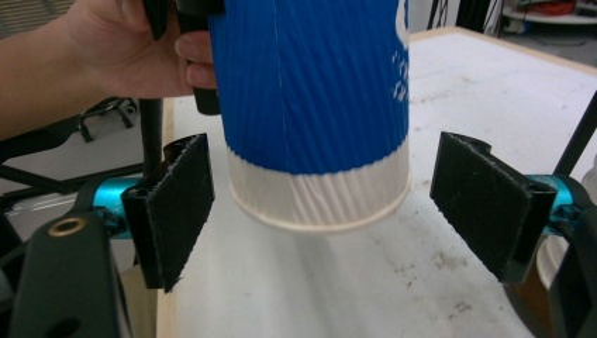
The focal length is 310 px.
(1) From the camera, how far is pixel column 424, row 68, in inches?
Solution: 17.4 in
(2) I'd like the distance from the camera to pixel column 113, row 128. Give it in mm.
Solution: 1910 mm
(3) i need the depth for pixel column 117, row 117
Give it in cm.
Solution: 203.6 cm
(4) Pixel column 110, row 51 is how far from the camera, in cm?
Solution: 19.1 cm
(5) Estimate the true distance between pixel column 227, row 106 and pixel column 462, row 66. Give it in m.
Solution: 0.437 m
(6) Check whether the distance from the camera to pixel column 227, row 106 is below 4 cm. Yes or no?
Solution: no
